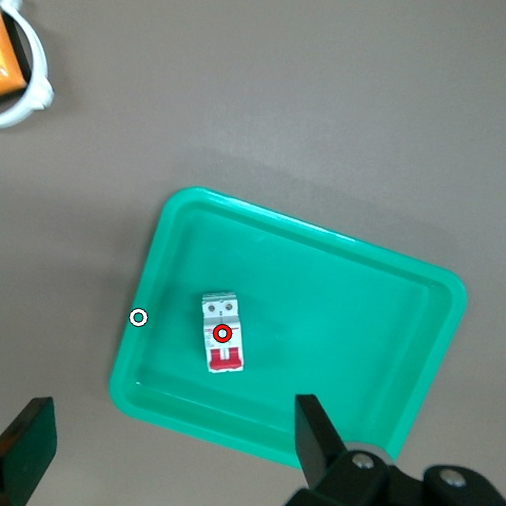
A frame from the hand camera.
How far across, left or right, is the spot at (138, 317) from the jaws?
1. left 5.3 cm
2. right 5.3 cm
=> 1. left 5.3 cm
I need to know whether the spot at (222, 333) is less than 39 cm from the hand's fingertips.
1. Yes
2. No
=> 1. Yes
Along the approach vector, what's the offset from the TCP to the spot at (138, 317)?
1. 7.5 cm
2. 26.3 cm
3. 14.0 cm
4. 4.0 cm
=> 2. 26.3 cm
